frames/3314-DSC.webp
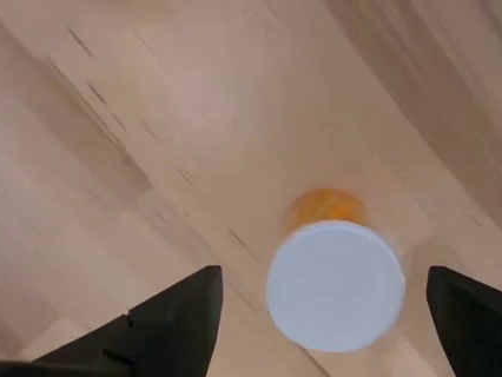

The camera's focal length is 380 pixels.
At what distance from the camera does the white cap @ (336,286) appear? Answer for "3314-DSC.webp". About 12.3cm from the camera.
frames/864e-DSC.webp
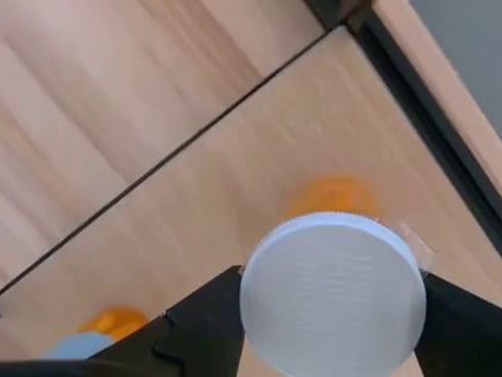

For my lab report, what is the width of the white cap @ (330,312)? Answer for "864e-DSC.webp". Best guess: 4.5cm.
